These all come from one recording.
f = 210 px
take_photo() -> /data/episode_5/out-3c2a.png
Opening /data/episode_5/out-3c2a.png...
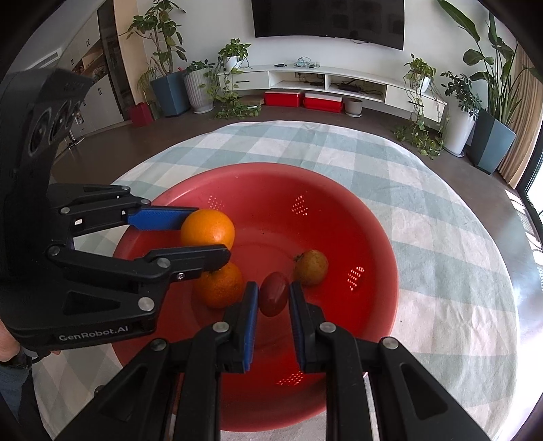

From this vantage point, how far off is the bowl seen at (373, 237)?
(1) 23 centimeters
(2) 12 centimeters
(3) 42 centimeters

2

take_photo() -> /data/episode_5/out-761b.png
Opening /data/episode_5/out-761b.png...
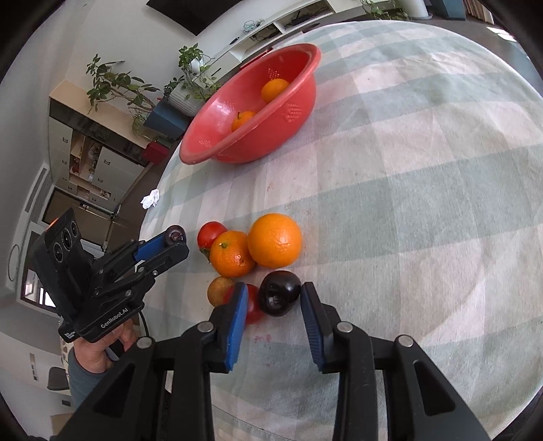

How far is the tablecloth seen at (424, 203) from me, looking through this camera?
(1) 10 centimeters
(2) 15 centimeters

1

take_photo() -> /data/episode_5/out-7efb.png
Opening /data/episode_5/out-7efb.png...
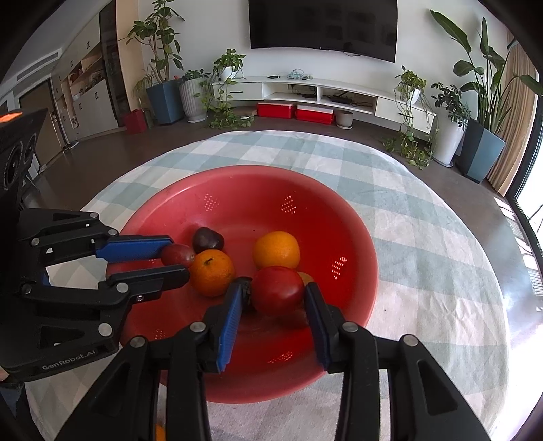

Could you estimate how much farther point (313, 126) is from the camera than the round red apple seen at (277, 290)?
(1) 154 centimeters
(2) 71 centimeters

1

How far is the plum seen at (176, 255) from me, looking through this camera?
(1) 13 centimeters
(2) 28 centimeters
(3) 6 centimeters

1

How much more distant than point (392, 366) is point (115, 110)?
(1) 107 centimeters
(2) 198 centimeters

2

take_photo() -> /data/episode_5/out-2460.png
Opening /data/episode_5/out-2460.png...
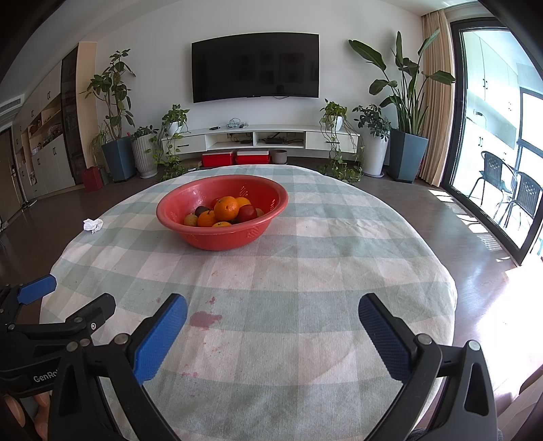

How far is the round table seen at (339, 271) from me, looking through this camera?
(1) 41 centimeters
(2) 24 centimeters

2

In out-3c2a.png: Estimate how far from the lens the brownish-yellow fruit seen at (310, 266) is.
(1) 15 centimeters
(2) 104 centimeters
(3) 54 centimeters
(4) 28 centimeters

1

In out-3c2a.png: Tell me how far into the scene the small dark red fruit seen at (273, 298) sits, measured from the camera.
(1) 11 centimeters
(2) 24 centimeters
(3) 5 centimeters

1

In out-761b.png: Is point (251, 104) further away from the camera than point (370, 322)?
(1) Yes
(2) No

1

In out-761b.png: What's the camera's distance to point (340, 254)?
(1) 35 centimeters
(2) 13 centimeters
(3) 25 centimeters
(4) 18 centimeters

2

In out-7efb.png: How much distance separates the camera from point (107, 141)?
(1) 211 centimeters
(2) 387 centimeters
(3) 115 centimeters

1

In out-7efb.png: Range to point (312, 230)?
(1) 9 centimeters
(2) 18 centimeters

2

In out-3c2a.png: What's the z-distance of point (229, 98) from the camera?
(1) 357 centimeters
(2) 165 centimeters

2

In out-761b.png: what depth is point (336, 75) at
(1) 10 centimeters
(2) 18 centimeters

2

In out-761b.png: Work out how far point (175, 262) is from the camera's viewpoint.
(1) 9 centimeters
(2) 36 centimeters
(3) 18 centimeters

3

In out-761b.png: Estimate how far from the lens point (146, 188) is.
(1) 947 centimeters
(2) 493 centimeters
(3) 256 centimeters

3

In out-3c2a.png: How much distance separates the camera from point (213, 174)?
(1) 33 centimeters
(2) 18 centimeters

2

